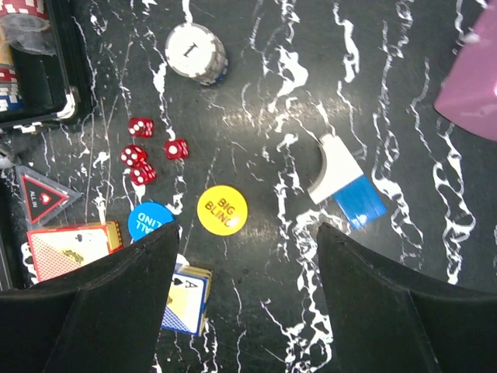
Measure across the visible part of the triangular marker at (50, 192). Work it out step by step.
Actual size ≈ 5.1 cm
Edge pixels: (23, 198), (69, 189)
Size in pixels = √((69 - 23)² + (198 - 189)²) = 47 px
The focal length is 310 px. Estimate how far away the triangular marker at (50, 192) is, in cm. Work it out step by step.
Depth = focal length × actual size / size in pixels = 310 × 5.1 / 47 = 33.6 cm
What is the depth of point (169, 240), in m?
0.133
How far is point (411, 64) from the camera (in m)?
0.266
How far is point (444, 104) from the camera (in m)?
0.256
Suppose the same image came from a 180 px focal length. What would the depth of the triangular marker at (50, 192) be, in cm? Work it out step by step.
Depth = focal length × actual size / size in pixels = 180 × 5.1 / 47 = 19.5 cm
